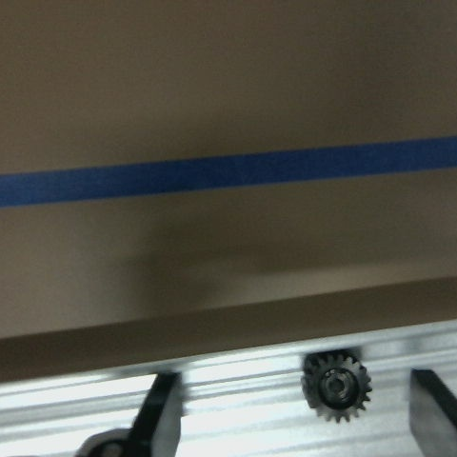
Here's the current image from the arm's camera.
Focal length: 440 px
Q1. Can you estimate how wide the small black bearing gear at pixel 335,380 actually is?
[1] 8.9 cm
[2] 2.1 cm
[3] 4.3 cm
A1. 2

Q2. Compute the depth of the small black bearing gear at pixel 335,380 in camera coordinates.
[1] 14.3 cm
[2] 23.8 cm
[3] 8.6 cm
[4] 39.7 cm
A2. 1

